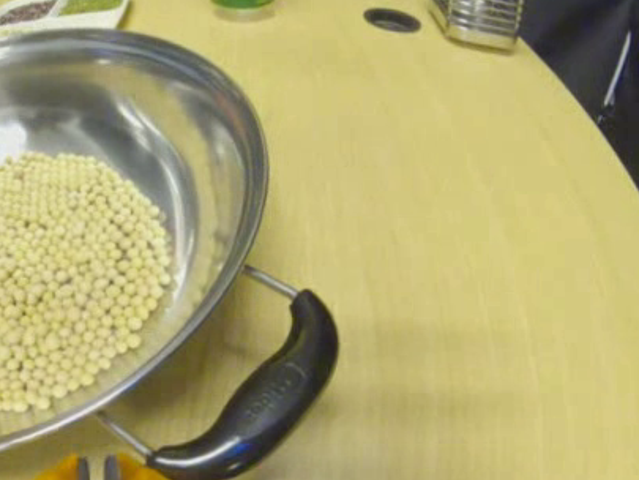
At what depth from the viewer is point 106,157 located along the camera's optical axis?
0.259 m

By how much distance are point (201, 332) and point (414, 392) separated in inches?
3.99

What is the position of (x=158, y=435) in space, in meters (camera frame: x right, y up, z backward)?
(-0.060, -0.090, -0.186)

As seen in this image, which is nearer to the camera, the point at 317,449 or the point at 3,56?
the point at 317,449

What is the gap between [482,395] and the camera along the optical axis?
21.3cm

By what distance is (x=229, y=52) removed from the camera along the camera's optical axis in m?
0.400

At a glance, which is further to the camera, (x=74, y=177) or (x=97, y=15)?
(x=97, y=15)

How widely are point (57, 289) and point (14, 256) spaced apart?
0.113ft

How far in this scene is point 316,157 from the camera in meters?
0.311

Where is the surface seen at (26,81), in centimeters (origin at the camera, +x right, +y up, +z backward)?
(-16.6, 11.4, -25.5)

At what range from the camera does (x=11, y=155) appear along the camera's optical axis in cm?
25.7

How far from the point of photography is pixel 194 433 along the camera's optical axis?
7.44 inches

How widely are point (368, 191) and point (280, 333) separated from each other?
0.113 m

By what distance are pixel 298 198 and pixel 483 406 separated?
15.7 centimetres

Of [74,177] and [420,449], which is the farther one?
[74,177]

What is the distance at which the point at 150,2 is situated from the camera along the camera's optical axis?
0.479 m

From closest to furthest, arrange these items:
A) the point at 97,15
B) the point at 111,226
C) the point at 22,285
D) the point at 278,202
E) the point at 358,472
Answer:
the point at 358,472
the point at 22,285
the point at 111,226
the point at 278,202
the point at 97,15

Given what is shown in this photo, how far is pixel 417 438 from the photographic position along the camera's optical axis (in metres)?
0.197

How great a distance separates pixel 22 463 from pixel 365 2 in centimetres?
54.0

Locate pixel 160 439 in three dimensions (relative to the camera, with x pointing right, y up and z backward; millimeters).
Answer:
(-59, -92, -185)

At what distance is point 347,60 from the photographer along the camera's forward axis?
1.308ft

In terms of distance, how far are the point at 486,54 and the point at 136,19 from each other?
34.4 centimetres

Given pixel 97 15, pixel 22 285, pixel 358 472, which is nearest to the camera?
pixel 358 472
